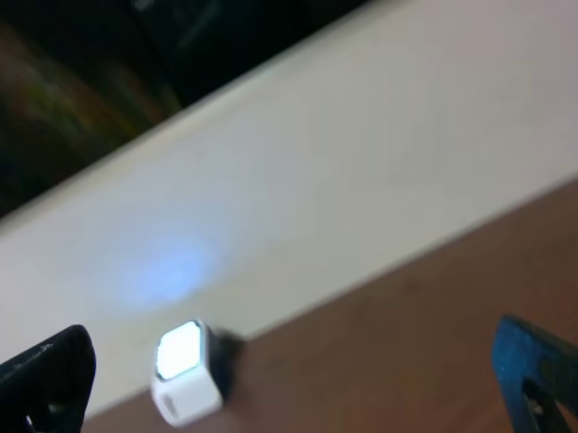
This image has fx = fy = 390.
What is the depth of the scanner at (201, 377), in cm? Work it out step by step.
Real span: about 11.9 cm
Endpoints: (154, 364), (233, 386)
Span in the image = sqrt((233 - 154)^2 + (386 - 364)^2) = 82 px
Distance = focal length * real span / span in the image = 390 * 11.9 / 82 = 56.6 cm
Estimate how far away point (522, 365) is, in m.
0.08
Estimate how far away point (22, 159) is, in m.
0.74
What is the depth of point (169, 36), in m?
0.70
